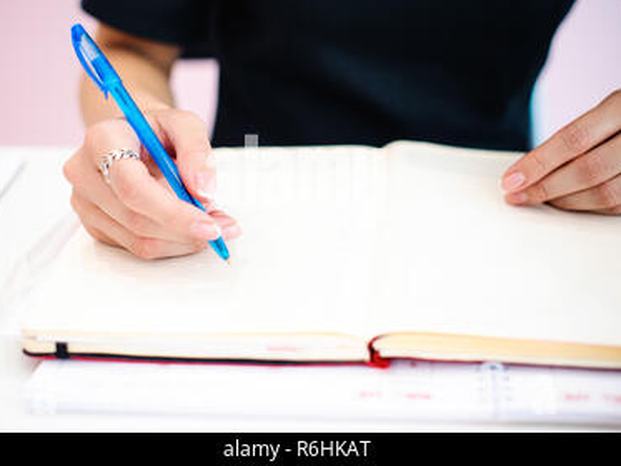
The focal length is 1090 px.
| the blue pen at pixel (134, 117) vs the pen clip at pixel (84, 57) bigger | The blue pen. |
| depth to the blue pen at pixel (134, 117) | 0.532 m. |
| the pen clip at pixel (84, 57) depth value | 0.510 m. |
